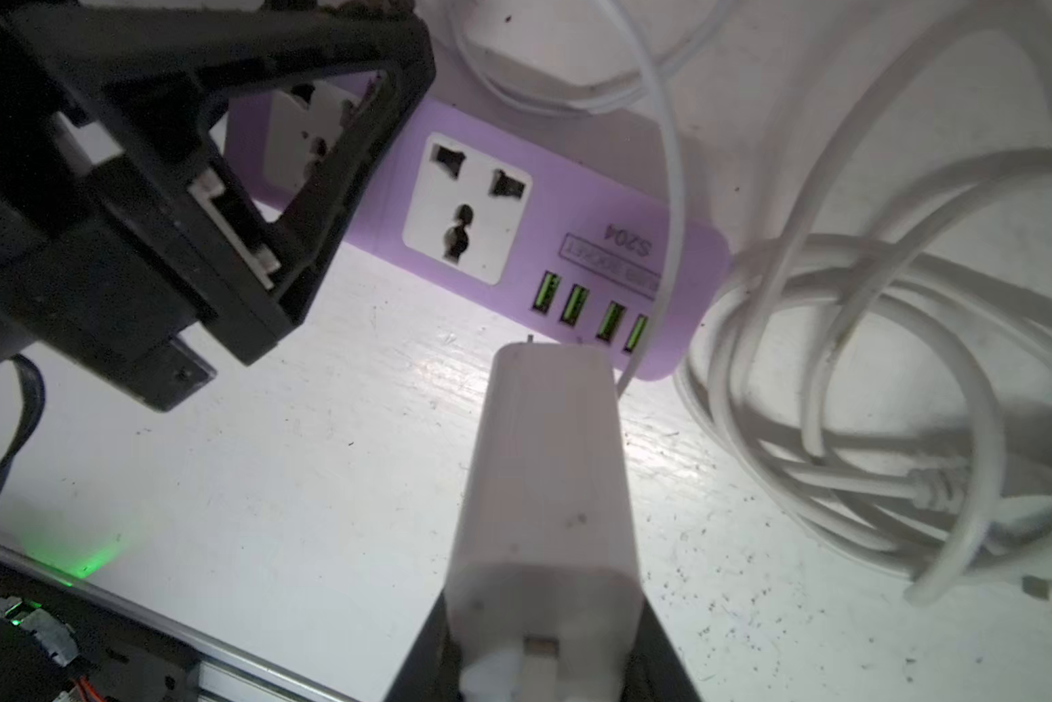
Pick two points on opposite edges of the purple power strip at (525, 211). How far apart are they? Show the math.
Physical size ≈ 4.9 cm
Edge pixels: (483, 305), (553, 153)
Apparent size = √((553 - 483)² + (305 - 153)²) = 167 px
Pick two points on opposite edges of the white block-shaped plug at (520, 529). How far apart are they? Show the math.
Physical size ≈ 2.6 cm
Edge pixels: (458, 526), (634, 536)
Apparent size = √((634 - 458)² + (536 - 526)²) = 176 px
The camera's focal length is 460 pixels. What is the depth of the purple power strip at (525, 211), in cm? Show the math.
Depth = focal length × physical size / apparent size = 460 × 4.9 / 167 = 13.5 cm
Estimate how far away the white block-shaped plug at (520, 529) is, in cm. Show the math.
Depth = focal length × physical size / apparent size = 460 × 2.6 / 176 = 6.8 cm
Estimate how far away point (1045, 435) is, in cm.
15.9
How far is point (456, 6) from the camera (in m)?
0.150
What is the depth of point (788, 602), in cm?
19.6
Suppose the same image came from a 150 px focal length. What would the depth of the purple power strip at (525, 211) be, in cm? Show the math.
Depth = focal length × physical size / apparent size = 150 × 4.9 / 167 = 4.4 cm
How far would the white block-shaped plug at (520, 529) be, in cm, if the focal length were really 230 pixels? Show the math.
Depth = focal length × physical size / apparent size = 230 × 2.6 / 176 = 3.4 cm
